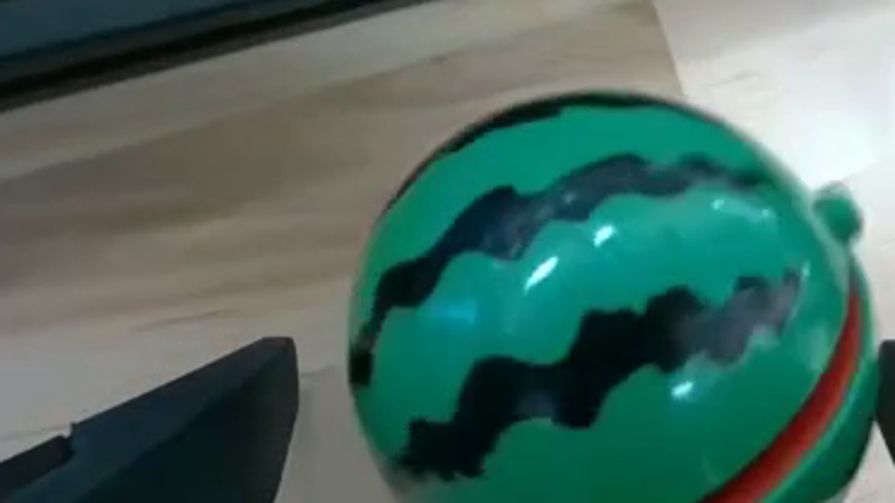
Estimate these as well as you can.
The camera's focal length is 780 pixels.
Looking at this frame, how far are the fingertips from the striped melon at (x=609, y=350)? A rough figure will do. About 3 centimeters
